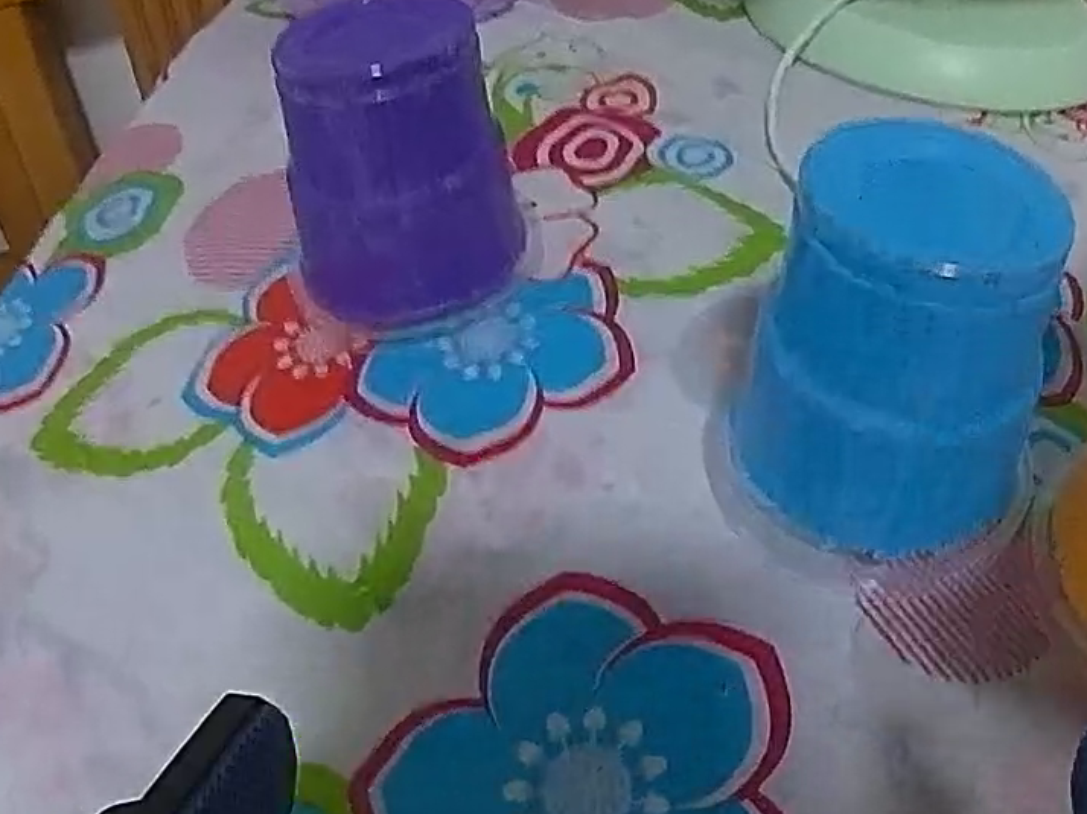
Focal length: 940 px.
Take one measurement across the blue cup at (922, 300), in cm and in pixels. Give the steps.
Physical size ≈ 9.4 cm
Edges: (844, 559), (973, 133)
Size in the image = √((973 − 844)² + (559 − 133)²) = 445 px
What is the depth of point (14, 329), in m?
0.252
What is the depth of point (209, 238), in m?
0.282
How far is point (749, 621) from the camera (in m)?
0.197
